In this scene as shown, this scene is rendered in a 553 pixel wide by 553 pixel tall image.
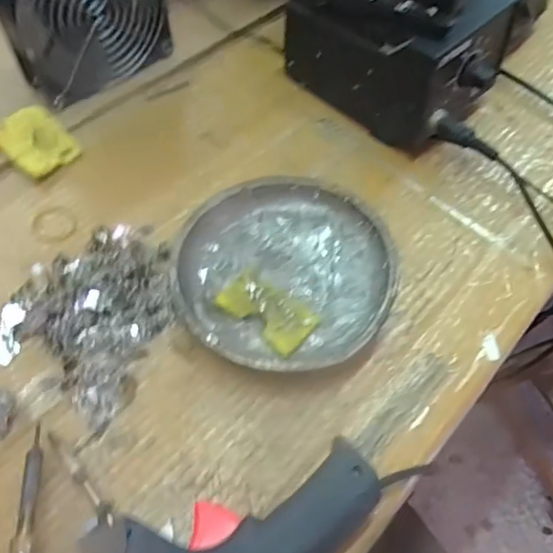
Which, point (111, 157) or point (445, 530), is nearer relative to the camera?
point (111, 157)

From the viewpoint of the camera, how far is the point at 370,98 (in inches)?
16.84

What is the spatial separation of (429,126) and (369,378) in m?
0.197

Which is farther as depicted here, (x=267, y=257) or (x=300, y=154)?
(x=300, y=154)

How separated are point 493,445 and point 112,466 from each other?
93.3 cm

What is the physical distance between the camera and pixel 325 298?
0.370 meters

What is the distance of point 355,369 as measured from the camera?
1.150ft

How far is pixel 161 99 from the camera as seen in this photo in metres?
0.463

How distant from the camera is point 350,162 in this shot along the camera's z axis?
1.443 ft

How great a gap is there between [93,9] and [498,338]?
0.367m

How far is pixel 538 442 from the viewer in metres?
1.063

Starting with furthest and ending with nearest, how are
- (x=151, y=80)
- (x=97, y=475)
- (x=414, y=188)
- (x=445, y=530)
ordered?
(x=445, y=530) → (x=151, y=80) → (x=414, y=188) → (x=97, y=475)

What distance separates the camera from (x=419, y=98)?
40.3cm

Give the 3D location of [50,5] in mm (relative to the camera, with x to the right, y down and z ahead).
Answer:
(-155, -186, 386)

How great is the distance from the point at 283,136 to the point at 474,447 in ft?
2.762

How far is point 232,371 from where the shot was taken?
0.347m

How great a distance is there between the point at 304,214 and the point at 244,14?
0.223 meters

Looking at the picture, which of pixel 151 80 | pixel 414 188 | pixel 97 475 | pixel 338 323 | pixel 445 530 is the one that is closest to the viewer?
pixel 97 475

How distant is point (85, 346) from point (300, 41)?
0.931 ft

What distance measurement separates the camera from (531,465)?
1052 millimetres

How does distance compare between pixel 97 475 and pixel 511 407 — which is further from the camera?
pixel 511 407

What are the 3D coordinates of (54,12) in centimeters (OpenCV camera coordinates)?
(-15.4, -18.3, 39.0)

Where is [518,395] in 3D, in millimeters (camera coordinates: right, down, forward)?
(472, 233, 1088)
